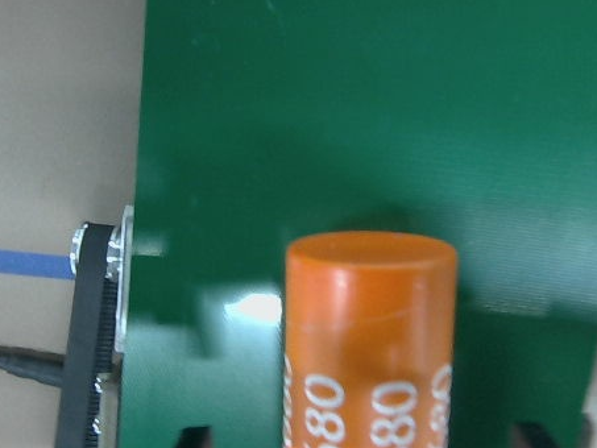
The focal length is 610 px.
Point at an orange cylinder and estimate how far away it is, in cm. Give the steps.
Position in the image: (369, 294)
Edges: (283, 386), (448, 390)
Apparent size = √((448 − 283)² + (390 − 386)²) = 165 px
Physical size ≈ 4.3 cm
Distance from the camera = focal length × physical size ÷ apparent size = 610 × 4.3 ÷ 165 = 15.9 cm
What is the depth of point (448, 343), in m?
0.16
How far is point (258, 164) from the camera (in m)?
0.18
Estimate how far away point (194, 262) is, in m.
0.18
